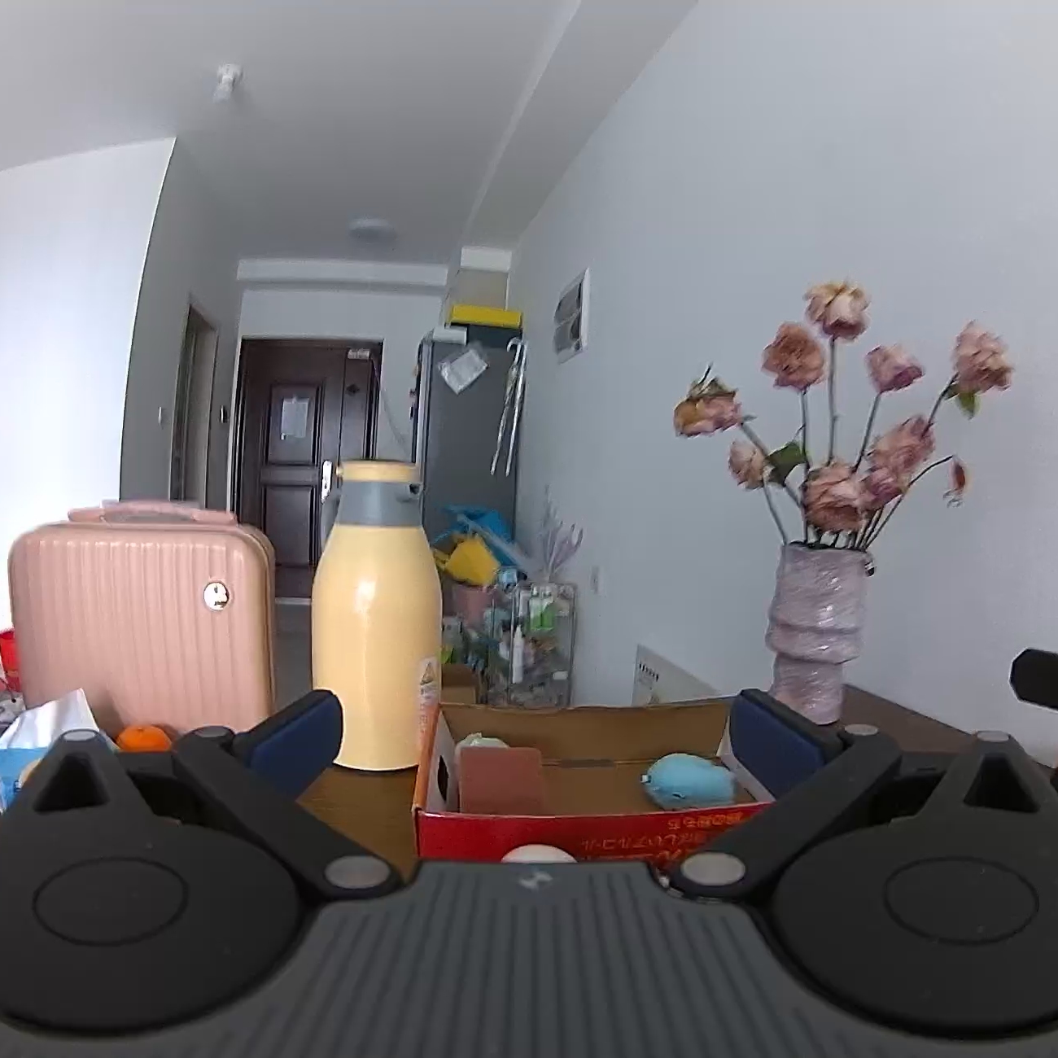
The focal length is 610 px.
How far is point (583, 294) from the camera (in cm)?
229.3
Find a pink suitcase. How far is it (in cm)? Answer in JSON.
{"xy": [146, 608], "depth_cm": 50.9}
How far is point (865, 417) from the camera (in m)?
0.918
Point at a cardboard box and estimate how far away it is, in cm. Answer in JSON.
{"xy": [598, 751], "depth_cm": 62.7}
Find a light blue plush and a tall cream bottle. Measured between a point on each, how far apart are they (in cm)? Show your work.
Light blue plush: at (679, 780), depth ~ 52.8 cm
Tall cream bottle: at (377, 596), depth ~ 57.2 cm
Difference in the image plane ~ 33.4 cm
Depth difference = 57.2 - 52.8 = 4.4 cm
Total distance = sqrt(difference in the image plane**2 + depth difference**2) = sqrt(33.4**2 + 4.4**2) = 33.7 cm
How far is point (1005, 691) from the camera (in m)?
0.625
